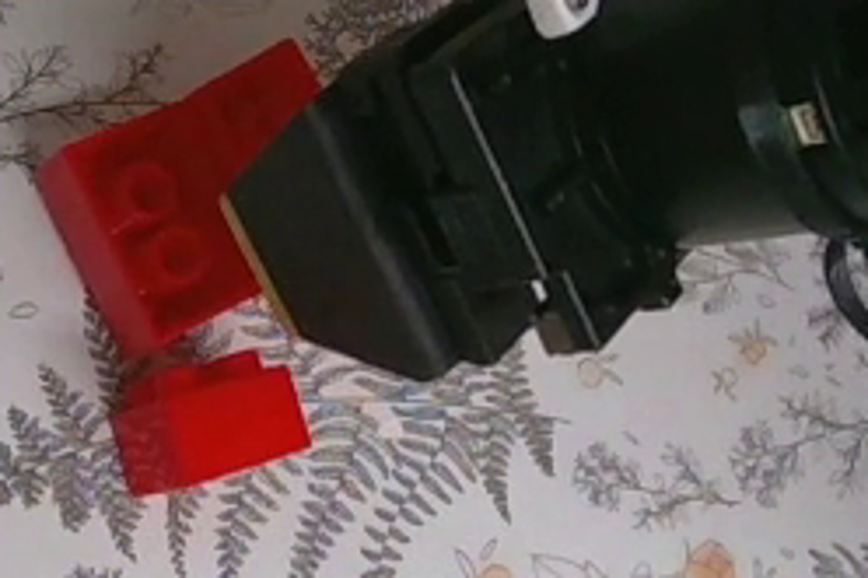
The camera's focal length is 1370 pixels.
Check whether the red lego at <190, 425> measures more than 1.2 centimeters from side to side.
Yes.
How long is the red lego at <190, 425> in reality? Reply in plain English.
Maybe 4.1 centimeters.
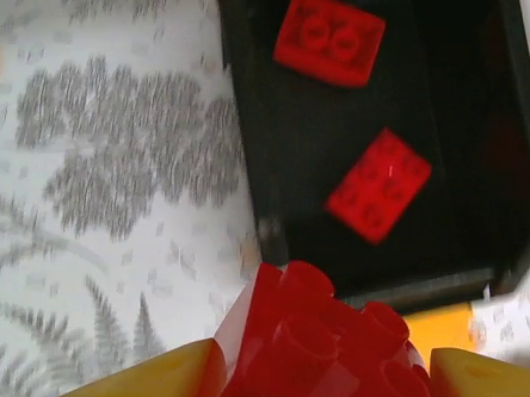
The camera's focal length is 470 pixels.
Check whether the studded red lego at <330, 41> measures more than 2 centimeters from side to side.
Yes.
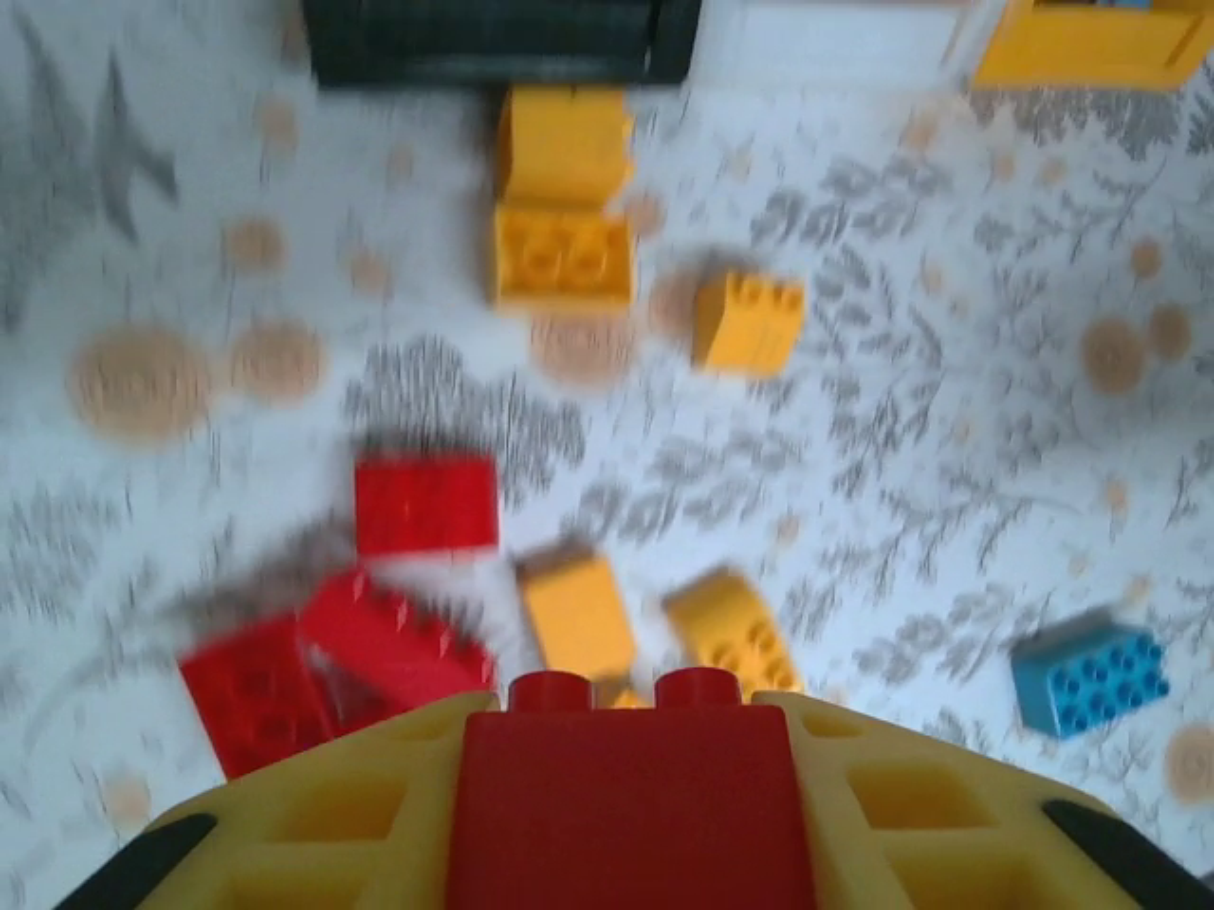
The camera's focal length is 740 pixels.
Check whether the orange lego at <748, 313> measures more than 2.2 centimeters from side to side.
Yes.
